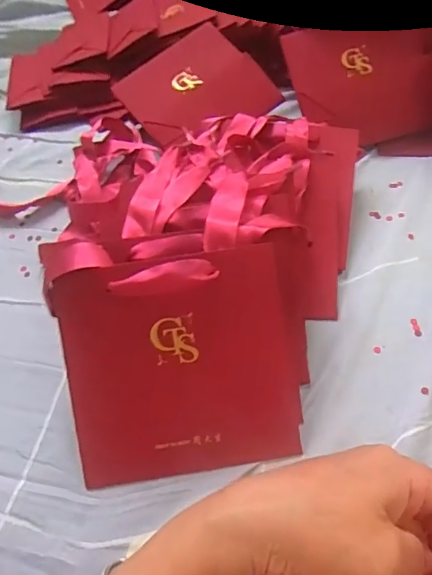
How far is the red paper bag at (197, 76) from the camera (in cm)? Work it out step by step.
Endpoints: (144, 129), (252, 57)
Actual size ~ 14.3 cm
Size in pixels = sqrt((252 - 144)**2 + (129 - 57)**2) = 130 px
Focal length ~ 460 px
Distance = focal length * actual size / size in pixels = 460 * 14.3 / 130 = 50.6 cm
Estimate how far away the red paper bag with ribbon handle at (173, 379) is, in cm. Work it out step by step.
Endpoints: (64, 366), (299, 326)
Actual size ~ 15.0 cm
Size in pixels = sqrt((299 - 64)**2 + (366 - 326)**2) = 238 px
Distance = focal length * actual size / size in pixels = 460 * 15.0 / 238 = 29.0 cm
